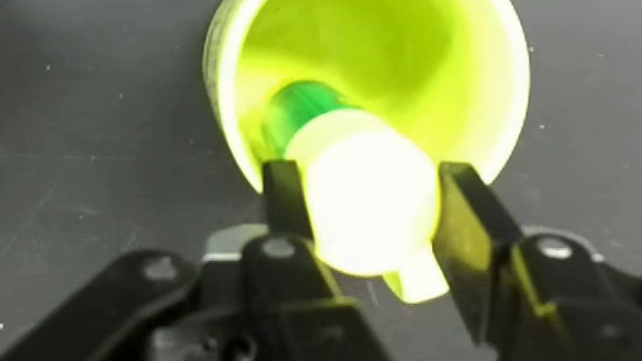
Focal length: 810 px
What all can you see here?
A black two-finger gripper, a white and green object between its fingers, and a yellow-green round container on a dark grey surface.
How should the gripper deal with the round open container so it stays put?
Avoid bumping its rim.
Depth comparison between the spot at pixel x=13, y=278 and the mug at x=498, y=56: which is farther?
The spot at pixel x=13, y=278
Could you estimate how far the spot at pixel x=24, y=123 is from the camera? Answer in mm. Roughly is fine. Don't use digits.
Two hundred ninety-eight millimetres
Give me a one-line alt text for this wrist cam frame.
A robot gripper with a white and green item between its jaws at the mouth of a bright yellow-green container.
